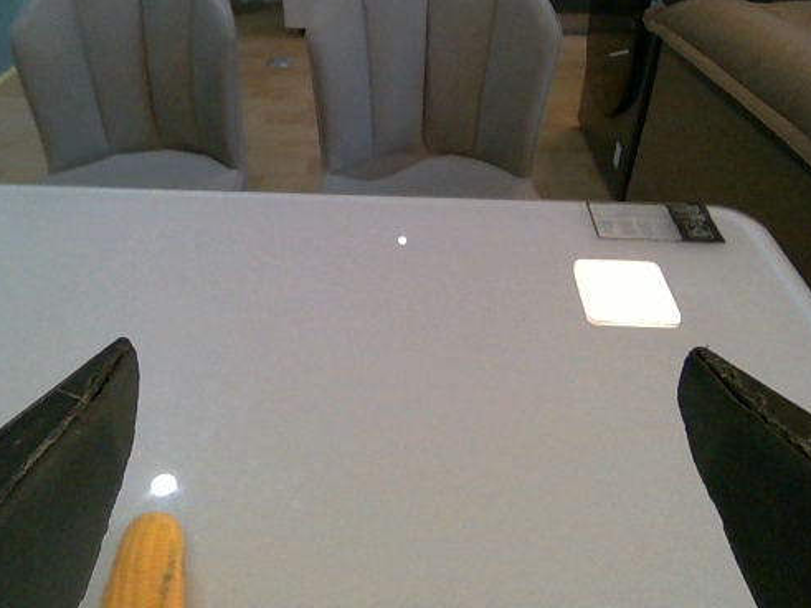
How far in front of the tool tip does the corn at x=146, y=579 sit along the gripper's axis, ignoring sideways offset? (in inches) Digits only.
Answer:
5.5
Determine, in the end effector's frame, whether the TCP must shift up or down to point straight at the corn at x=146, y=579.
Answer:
down
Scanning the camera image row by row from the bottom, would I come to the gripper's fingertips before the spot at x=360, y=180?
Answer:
yes
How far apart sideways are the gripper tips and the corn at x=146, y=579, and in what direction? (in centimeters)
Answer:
left by 12.6
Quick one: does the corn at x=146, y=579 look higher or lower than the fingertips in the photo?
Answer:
lower
